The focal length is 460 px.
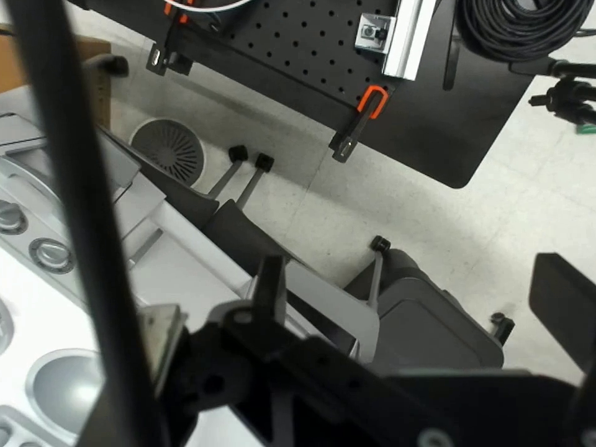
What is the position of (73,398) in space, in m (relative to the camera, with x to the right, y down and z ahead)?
(-0.301, 0.236, 0.636)

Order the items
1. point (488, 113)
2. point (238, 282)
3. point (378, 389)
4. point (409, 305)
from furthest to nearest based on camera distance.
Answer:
point (409, 305), point (238, 282), point (488, 113), point (378, 389)

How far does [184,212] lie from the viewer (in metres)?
0.957

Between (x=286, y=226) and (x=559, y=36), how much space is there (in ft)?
3.470

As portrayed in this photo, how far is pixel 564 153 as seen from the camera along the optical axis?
1319mm

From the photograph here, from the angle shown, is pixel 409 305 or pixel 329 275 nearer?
pixel 409 305

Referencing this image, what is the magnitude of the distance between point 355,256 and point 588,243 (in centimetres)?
75.0

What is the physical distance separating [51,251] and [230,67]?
32.0cm

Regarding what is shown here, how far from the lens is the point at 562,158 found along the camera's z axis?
4.349 ft

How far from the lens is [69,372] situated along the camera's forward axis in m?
0.617

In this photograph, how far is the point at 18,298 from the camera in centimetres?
57.4

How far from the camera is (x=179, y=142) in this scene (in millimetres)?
1390

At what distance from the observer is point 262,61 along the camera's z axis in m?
0.585

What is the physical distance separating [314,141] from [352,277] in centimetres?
47.1

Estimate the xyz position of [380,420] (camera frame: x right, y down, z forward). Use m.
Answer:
(0.013, 0.032, 0.074)

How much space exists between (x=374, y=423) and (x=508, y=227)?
4.896ft

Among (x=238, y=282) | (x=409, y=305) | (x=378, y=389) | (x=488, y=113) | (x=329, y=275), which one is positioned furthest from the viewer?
(x=329, y=275)

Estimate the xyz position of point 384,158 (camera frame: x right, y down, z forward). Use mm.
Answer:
(266, -201, 1380)

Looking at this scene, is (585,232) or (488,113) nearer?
(488,113)

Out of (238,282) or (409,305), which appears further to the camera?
(409,305)

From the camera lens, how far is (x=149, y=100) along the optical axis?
1391 millimetres

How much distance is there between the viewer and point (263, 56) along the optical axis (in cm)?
58.3

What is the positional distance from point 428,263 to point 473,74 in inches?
39.24
